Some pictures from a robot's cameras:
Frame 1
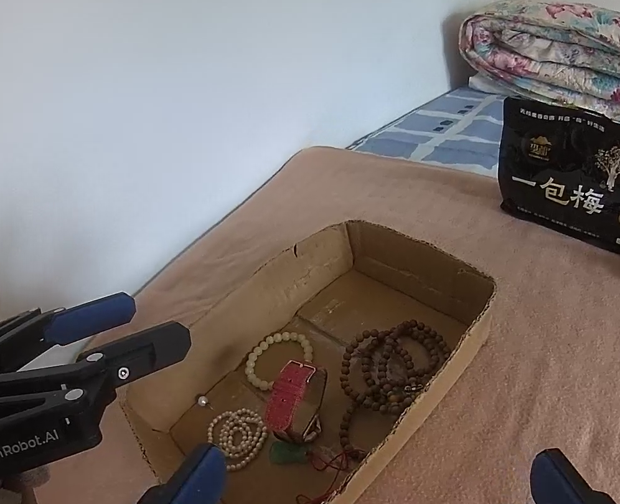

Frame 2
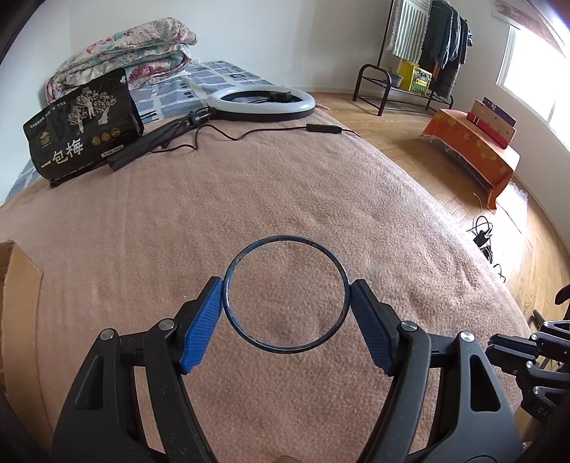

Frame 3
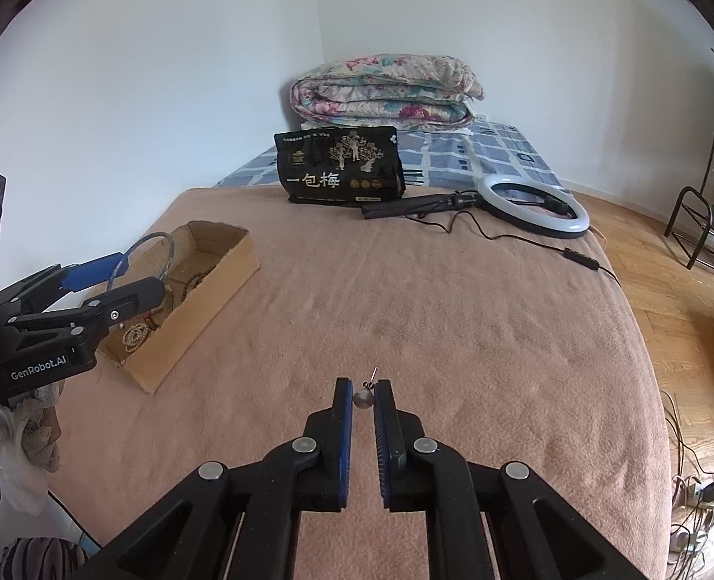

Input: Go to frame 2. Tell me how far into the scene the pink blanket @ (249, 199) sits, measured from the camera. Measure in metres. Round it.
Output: Roughly 0.25 meters from the viewpoint.
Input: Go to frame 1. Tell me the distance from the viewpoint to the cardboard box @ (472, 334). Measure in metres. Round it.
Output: Its depth is about 0.23 meters.
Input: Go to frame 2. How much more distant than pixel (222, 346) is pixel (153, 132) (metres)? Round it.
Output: Around 0.16 meters deeper.
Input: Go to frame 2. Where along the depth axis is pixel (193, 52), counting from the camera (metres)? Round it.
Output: Approximately 1.02 meters.
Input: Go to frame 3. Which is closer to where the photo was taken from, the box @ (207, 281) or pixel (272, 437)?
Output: Looks like pixel (272, 437).
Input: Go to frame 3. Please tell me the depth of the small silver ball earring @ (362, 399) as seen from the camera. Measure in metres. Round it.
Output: I'd say 0.12 meters.
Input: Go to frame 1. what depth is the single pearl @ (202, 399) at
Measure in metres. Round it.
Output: Somewhere near 0.30 meters.
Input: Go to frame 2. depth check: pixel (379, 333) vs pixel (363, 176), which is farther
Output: Pixel (363, 176), by depth.
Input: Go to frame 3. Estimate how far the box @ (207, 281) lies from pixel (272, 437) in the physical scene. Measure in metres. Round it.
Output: That's roughly 0.20 meters.
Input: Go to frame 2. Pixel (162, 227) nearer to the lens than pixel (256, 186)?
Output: yes
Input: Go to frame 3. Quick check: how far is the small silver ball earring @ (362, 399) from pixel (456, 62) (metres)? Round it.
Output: My estimate is 1.19 meters.
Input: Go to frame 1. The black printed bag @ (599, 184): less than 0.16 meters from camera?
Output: no
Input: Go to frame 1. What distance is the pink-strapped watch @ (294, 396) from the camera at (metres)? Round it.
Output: It's roughly 0.23 meters from the lens.
